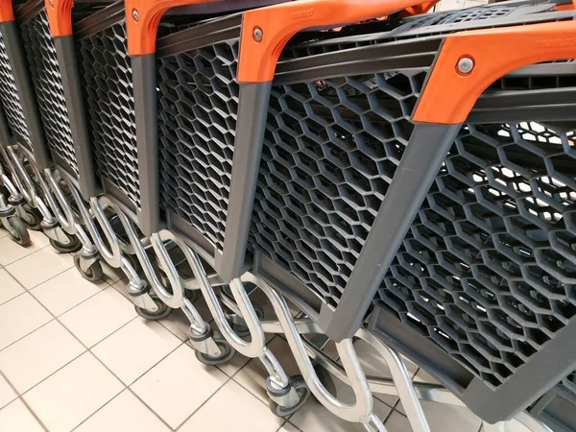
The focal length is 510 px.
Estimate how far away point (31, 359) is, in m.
1.484
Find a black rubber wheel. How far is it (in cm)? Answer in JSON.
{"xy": [300, 400], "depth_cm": 138.3}
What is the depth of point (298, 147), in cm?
93.1
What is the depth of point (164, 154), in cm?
115.7
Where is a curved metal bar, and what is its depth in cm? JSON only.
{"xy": [311, 375], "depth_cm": 121.3}
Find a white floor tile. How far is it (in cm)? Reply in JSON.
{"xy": [179, 385], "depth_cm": 144.0}
